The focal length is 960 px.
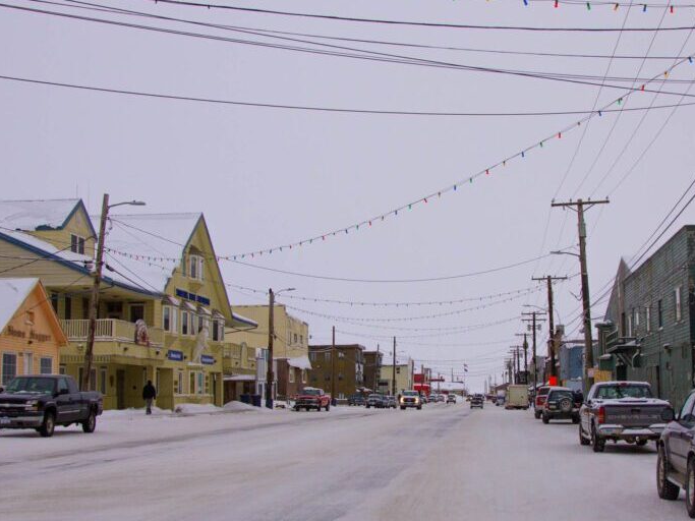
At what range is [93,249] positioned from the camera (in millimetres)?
58176

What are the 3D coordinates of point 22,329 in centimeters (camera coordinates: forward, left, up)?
(4501, 1484, -315)

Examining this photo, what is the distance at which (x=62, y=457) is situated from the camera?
21.2 m

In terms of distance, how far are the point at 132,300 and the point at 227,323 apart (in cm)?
1685

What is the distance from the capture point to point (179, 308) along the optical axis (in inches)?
2454

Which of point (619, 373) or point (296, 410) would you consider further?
point (296, 410)

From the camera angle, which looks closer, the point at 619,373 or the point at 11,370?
the point at 11,370

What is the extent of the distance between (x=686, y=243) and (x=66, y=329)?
32395 mm

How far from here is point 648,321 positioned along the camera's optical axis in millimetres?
50025

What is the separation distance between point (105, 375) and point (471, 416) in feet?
71.7

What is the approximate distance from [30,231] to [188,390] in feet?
53.9

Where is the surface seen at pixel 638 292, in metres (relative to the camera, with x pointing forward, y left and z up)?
(52.89, -16.25, -1.79)

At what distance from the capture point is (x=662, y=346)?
46205mm

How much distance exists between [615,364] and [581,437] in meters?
38.3

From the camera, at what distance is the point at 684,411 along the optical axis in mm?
13437

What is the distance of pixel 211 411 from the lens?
62.4m

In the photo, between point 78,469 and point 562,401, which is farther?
point 562,401

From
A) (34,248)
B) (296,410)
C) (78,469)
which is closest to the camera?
(78,469)

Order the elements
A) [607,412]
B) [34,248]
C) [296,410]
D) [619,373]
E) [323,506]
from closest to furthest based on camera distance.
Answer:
[323,506] < [607,412] < [34,248] < [619,373] < [296,410]

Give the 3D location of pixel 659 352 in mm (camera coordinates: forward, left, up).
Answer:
(47380, -15645, -4618)

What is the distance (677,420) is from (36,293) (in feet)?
126

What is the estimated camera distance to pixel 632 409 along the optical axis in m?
22.1

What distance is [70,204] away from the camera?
186 feet
